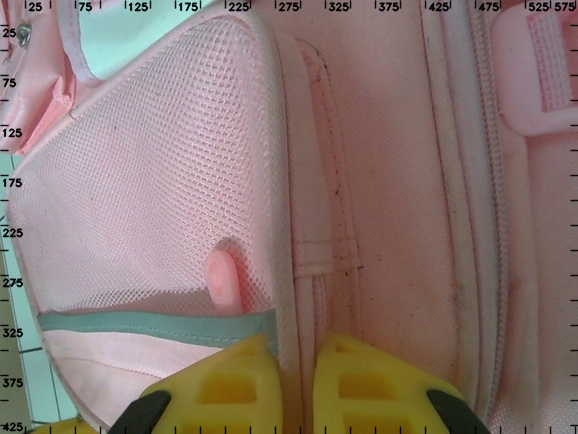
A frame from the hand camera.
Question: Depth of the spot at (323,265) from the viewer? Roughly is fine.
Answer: 3 inches

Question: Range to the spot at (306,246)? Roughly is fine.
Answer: 3 inches

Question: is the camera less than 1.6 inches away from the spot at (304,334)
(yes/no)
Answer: no

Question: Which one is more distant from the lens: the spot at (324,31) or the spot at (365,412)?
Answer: the spot at (324,31)

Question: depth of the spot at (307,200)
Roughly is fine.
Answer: 4 inches

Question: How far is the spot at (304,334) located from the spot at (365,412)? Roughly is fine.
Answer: 1 inch

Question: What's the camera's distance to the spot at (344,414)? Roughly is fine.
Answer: 2 inches

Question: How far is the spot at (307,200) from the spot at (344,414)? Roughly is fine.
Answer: 2 inches

